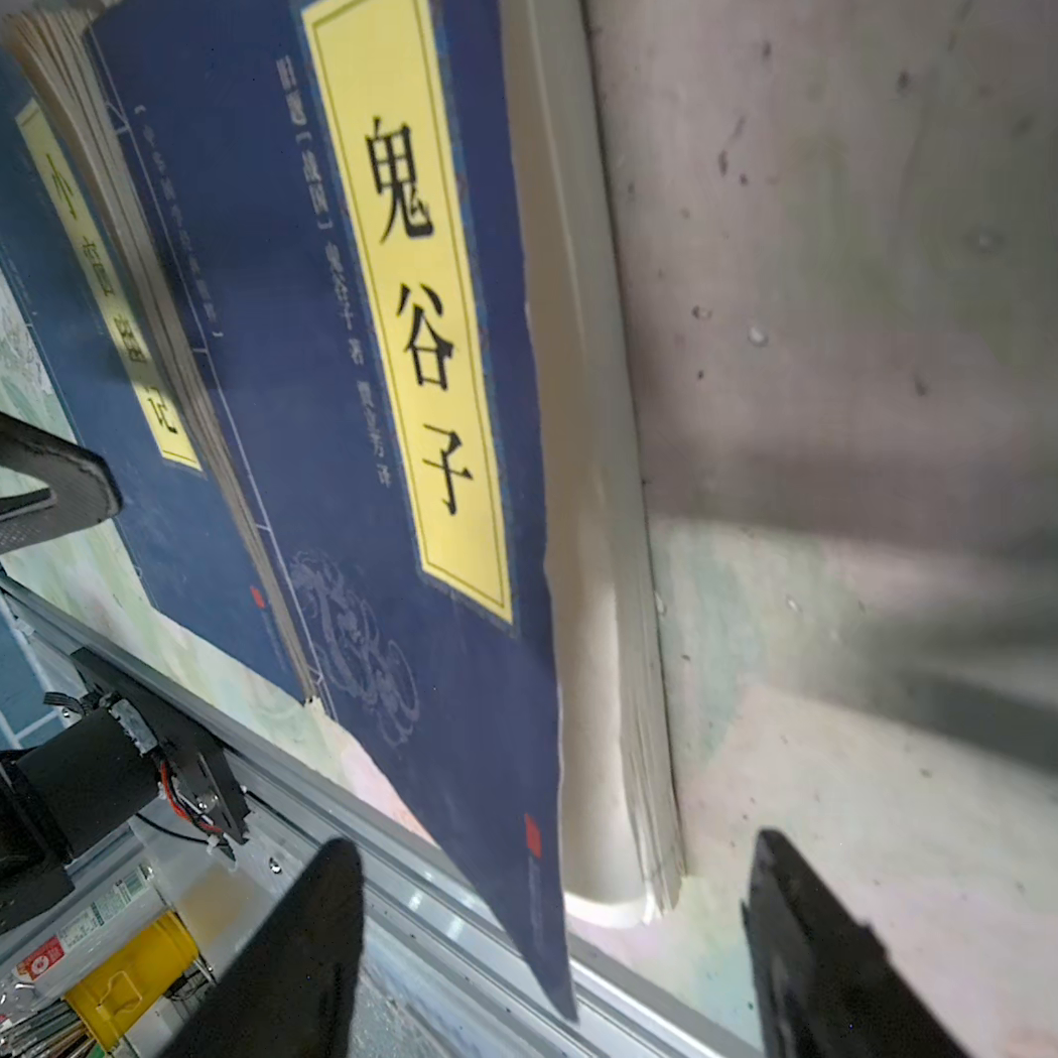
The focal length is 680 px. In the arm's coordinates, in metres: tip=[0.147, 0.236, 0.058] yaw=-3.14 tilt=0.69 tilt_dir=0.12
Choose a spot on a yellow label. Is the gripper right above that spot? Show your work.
Yellow label: at (370, 27)
Where the gripper would land: (697, 666)
Error right in the image ≈ -0.052 m
Error up in the image ≈ 0.093 m
Image right, in the arm's axes = (cos(yaw), sin(yaw)) = (cos(-3.14), sin(-3.14)) = (-1.000, -0.002)
Image up, in the arm's axes = (-sin(yaw), cos(yaw)) = (0.002, -1.000)
Move = error right × image right + error up × image up = -0.052 × (-1.000, -0.002) + 0.093 × (0.002, -1.000) = (0.052, -0.093) m
Goal = tip + move = (0.147, 0.236) + (0.052, -0.093) = (0.199, 0.143) m
Length of the move = √(0.052² + (-0.093)²) = 0.107 m
Lined up (within 0.02 m)? 0.107 ≥ 0.02, so no
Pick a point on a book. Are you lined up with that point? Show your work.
Book: at (282, 165)
Where the gripper would land: (697, 666)
Error right in the image ≈ -0.081 m
Error up in the image ≈ 0.074 m
Image right, in the arm's axes = (cos(yaw), sin(yaw)) = (cos(-3.14), sin(-3.14)) = (-1.000, -0.002)
Image up, in the arm's axes = (-sin(yaw), cos(yaw)) = (0.002, -1.000)
Move = error right × image right + error up × image up = -0.081 × (-1.000, -0.002) + 0.074 × (0.002, -1.000) = (0.081, -0.074) m
Goal = tip + move = (0.147, 0.236) + (0.081, -0.074) = (0.228, 0.162) m
Length of the move = √(0.081² + (-0.074)²) = 0.110 m
Lined up (within 0.02 m)? 0.110 ≥ 0.02, so no
